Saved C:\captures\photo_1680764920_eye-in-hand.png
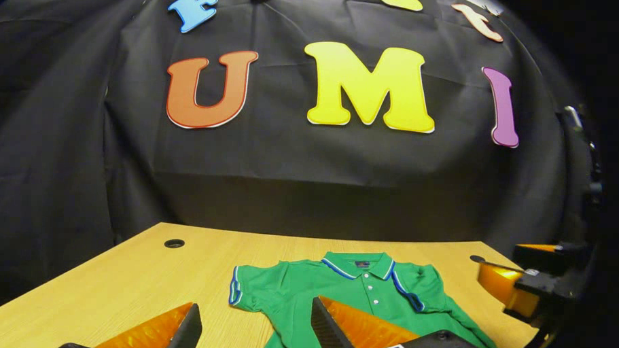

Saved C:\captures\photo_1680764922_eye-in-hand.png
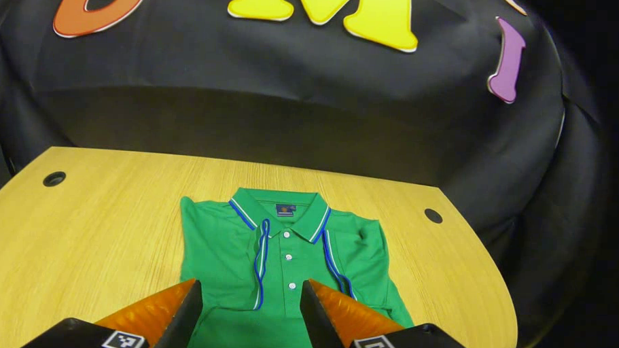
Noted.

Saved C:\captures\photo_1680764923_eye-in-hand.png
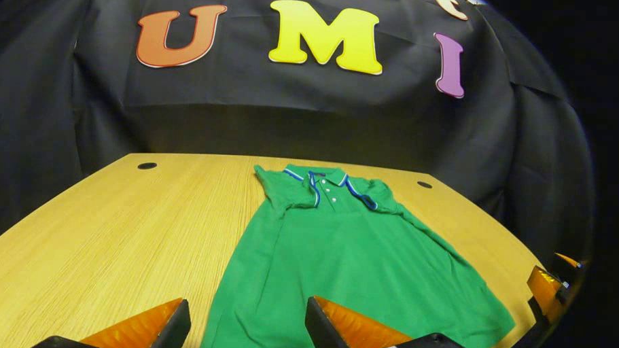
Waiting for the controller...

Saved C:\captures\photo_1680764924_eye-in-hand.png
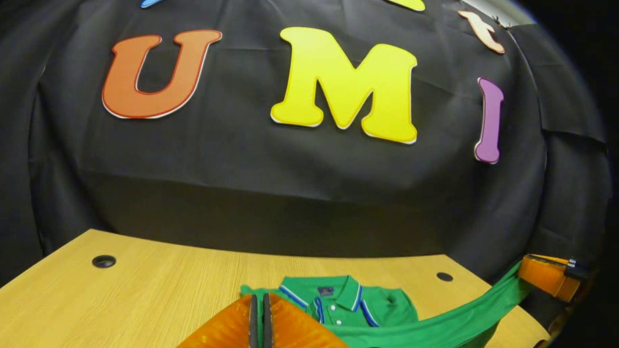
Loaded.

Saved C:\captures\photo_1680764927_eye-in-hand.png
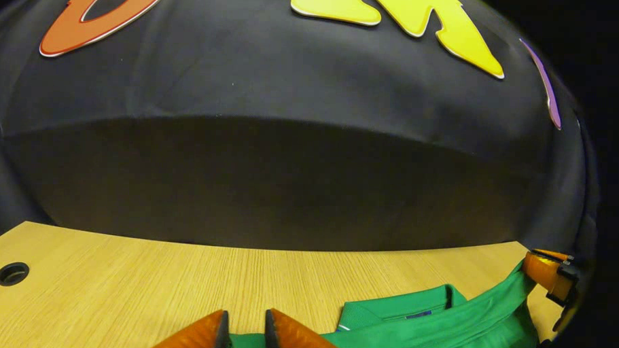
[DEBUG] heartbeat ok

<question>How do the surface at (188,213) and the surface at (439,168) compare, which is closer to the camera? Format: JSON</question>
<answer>{"value": "surface at (188,213)"}</answer>
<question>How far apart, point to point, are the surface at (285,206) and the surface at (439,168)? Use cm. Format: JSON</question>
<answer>{"value_cm": 17.9}</answer>
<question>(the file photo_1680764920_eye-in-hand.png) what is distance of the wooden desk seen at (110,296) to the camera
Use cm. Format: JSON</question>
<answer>{"value_cm": 16.5}</answer>
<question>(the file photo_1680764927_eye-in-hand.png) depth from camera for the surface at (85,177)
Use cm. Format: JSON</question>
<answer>{"value_cm": 14.0}</answer>
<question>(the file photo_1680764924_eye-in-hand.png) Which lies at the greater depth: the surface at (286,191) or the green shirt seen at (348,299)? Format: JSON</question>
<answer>{"value": "surface at (286,191)"}</answer>
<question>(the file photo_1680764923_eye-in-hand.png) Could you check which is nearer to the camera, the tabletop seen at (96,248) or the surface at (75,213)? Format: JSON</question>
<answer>{"value": "tabletop seen at (96,248)"}</answer>
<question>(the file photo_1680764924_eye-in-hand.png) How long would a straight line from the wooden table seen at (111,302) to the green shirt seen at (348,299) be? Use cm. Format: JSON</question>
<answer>{"value_cm": 38.9}</answer>
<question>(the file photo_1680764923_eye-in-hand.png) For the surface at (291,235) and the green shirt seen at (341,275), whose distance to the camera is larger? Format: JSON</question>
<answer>{"value": "surface at (291,235)"}</answer>
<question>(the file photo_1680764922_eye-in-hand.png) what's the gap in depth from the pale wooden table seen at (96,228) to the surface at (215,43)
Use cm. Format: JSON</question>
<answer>{"value_cm": 6.9}</answer>
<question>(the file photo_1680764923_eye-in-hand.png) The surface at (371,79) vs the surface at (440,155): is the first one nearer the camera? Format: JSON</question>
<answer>{"value": true}</answer>
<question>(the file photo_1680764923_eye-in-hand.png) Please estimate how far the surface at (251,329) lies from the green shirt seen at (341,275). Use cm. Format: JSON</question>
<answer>{"value_cm": 11.9}</answer>
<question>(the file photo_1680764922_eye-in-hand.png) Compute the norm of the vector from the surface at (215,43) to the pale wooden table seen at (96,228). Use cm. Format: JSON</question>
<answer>{"value_cm": 38.0}</answer>
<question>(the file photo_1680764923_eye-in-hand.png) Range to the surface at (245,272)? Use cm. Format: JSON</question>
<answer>{"value_cm": 19.4}</answer>
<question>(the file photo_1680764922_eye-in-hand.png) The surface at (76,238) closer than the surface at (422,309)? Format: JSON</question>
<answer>{"value": true}</answer>
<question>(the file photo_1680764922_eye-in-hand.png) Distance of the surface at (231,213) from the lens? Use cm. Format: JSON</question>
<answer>{"value_cm": 33.0}</answer>
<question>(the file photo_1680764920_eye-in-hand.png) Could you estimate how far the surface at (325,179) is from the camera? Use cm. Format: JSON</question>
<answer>{"value_cm": 53.3}</answer>
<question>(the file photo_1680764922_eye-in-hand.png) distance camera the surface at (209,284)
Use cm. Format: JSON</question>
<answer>{"value_cm": 20.4}</answer>
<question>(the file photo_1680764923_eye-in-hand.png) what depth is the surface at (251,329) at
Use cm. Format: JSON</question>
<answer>{"value_cm": 13.1}</answer>
